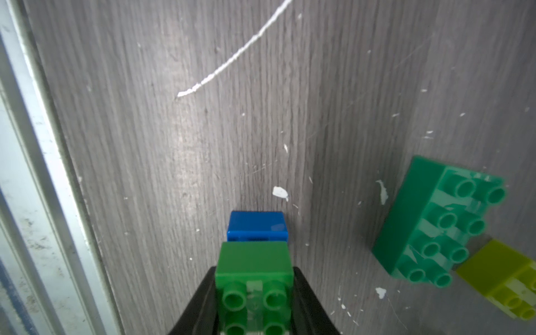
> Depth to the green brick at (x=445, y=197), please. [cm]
9.1 cm
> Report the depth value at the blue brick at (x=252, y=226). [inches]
3.9 in
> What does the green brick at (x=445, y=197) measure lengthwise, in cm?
6.1 cm
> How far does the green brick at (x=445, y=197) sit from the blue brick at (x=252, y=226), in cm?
9.6 cm
